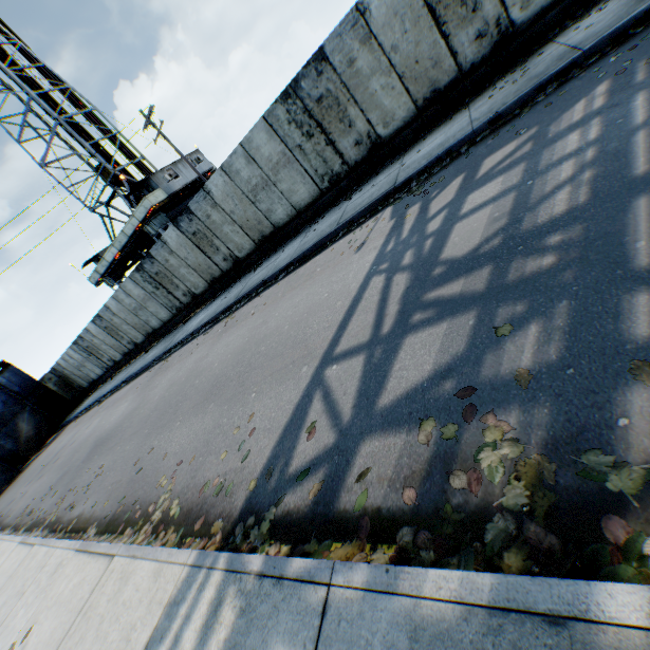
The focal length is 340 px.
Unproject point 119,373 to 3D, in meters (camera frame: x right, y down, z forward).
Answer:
(-13.68, 3.25, 22.39)

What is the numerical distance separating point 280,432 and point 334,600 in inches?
86.6

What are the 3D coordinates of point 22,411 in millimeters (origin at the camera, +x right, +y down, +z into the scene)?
(-22667, 6508, 25060)

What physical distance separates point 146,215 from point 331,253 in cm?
2227

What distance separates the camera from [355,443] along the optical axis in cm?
306

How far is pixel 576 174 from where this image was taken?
146 inches

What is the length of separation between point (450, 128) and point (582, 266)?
6.87 metres

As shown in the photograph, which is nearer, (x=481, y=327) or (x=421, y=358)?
(x=481, y=327)

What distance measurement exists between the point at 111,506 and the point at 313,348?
4.96 meters

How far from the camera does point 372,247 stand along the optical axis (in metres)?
6.52

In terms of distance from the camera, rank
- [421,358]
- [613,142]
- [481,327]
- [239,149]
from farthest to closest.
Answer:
[239,149] → [613,142] → [421,358] → [481,327]

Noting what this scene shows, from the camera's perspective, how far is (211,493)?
163 inches

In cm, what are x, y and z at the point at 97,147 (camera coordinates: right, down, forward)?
(-2113, -1648, 3149)

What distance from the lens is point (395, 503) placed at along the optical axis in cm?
237

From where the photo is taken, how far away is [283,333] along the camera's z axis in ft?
21.3

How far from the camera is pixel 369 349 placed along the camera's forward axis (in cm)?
403

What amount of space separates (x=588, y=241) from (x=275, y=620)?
3719mm

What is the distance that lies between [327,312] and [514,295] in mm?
3192

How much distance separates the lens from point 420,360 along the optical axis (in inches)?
129

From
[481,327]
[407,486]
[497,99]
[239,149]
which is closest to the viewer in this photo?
[407,486]

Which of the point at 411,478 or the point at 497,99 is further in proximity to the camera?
the point at 497,99

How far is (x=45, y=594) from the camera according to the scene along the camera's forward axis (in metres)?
4.86

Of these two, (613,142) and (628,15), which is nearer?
(613,142)
